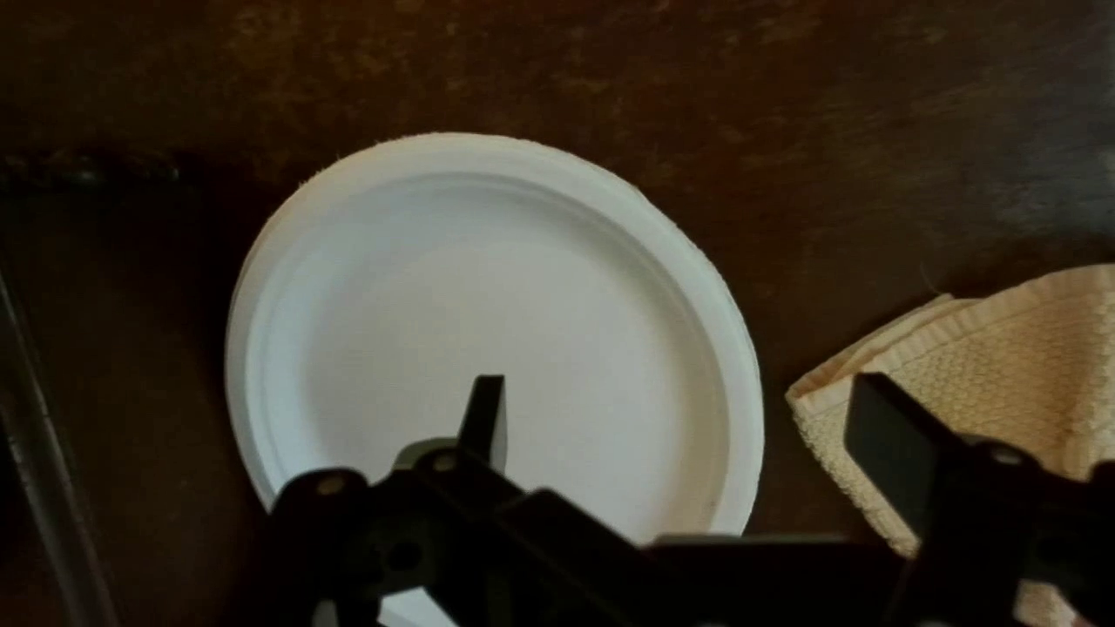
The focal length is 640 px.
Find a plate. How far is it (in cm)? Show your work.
Pixel: (466, 258)
Opposite edges: (232, 304), (755, 358)
Size in the image = sqrt((755 - 232)^2 + (358 - 304)^2) = 526 px
True size ≈ 24.1 cm
Distance from the camera = focal length * true size / size in the image = 640 * 24.1 / 526 = 29.3 cm
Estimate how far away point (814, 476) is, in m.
0.29
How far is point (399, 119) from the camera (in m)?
0.29
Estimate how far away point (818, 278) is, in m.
0.27
